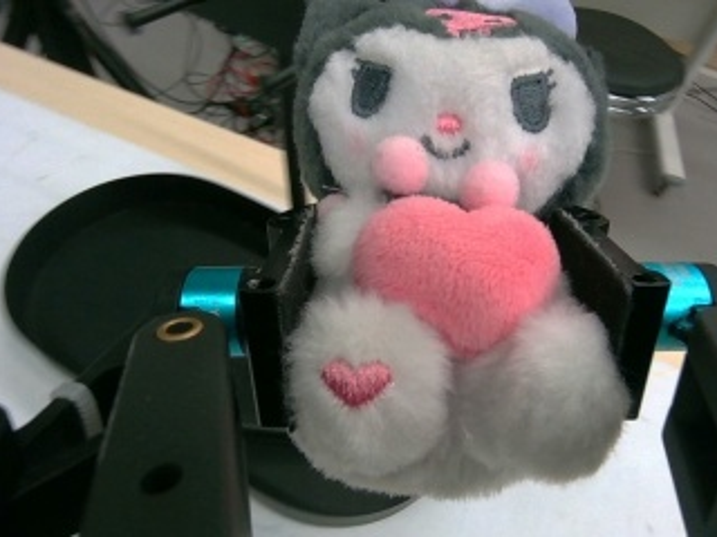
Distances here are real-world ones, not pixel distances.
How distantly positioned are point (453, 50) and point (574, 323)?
0.057m

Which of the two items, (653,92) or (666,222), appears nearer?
(653,92)

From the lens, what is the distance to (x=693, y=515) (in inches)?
2.65

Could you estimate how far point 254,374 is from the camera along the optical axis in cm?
8.4

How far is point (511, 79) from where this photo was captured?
94 mm

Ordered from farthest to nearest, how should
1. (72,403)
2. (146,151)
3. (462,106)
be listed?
(146,151)
(462,106)
(72,403)

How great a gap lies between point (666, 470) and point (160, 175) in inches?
15.04

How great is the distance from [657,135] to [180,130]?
1.599 meters

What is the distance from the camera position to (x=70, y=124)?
433 mm

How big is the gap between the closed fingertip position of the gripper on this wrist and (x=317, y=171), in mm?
39

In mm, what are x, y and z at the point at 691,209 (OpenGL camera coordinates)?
(1003, 179, -1391)

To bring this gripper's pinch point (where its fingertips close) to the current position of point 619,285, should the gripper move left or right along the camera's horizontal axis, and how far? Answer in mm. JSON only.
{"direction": "right", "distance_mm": 27}

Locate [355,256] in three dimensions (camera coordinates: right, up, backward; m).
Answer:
(0.000, 0.002, -0.089)

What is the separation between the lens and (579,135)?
0.322 ft

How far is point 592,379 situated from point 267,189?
0.375 m

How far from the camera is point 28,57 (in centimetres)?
50.5

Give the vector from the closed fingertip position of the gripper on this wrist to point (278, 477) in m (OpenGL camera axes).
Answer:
(-0.059, -0.105, -0.151)

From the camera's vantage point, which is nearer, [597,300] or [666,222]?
[597,300]

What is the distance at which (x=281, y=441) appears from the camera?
0.890ft

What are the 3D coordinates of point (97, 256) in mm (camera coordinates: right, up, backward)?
(-177, 8, -344)

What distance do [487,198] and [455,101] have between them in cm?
2.0

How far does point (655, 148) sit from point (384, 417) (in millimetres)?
1775

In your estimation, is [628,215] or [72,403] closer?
[72,403]

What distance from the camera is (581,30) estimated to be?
89.3cm

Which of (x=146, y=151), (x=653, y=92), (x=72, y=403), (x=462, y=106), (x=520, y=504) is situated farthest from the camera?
(x=653, y=92)

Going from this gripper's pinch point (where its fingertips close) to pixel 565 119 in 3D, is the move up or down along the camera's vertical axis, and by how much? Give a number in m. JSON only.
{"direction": "up", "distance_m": 0.037}

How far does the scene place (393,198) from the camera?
0.329 ft
